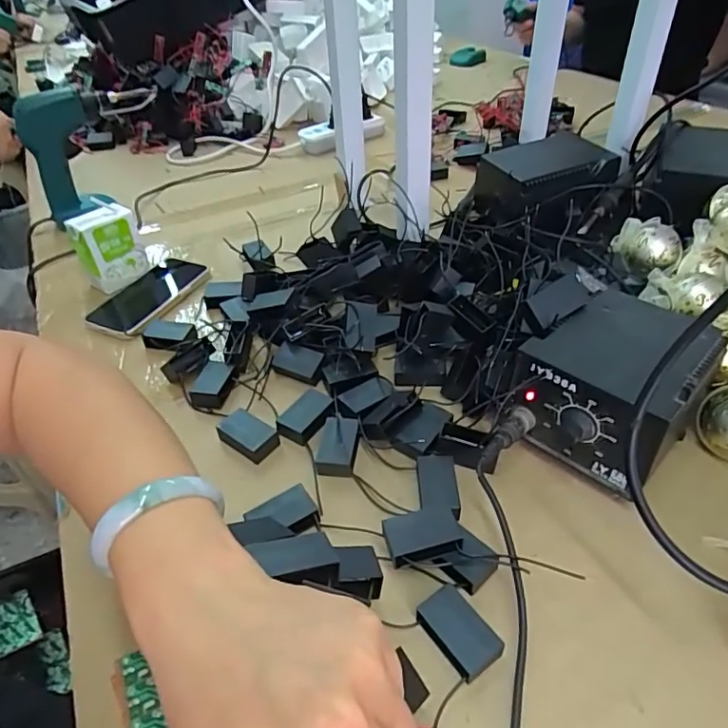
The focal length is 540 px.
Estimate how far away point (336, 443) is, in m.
0.43
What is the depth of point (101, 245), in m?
0.62
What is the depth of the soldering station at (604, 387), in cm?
42.4
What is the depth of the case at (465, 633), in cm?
32.8
